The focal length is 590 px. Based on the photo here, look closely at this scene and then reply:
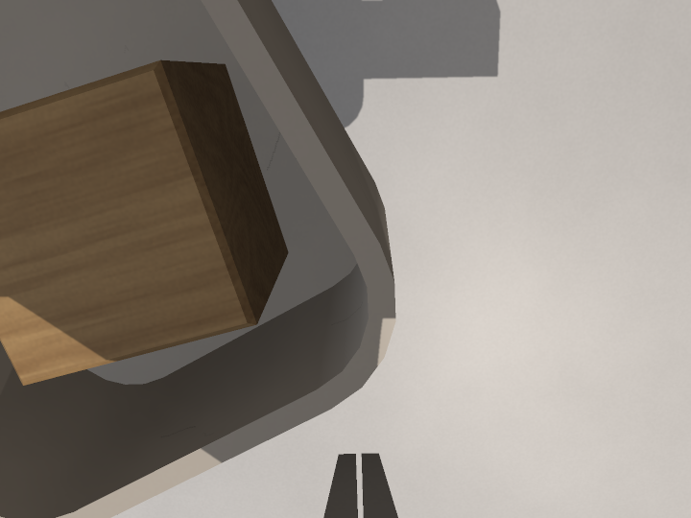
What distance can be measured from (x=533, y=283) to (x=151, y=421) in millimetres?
94

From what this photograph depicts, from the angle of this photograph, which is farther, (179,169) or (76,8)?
(76,8)

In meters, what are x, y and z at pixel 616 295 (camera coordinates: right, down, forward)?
(0.066, 0.009, 0.144)

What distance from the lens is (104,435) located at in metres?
0.131

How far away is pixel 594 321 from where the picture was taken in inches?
5.76

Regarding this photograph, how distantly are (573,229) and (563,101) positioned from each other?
3.0 cm

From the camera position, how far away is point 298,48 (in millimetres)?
129

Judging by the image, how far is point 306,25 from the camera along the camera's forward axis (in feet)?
0.419

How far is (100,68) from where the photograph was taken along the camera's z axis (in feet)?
0.423

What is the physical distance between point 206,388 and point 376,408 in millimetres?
50

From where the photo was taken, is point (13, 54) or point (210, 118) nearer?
point (210, 118)

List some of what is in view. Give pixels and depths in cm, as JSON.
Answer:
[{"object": "bin", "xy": [228, 378], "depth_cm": 12.4}, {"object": "cube", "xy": [131, 220], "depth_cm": 9.3}]

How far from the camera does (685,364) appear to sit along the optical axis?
149 millimetres

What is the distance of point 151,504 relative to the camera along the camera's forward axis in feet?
0.550

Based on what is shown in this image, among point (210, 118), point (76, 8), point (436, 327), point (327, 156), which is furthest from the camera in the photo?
point (436, 327)

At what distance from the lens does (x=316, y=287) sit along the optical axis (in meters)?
0.143

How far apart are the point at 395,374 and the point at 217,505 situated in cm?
6.5

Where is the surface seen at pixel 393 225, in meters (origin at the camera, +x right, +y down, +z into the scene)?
(0.011, -0.008, 0.141)
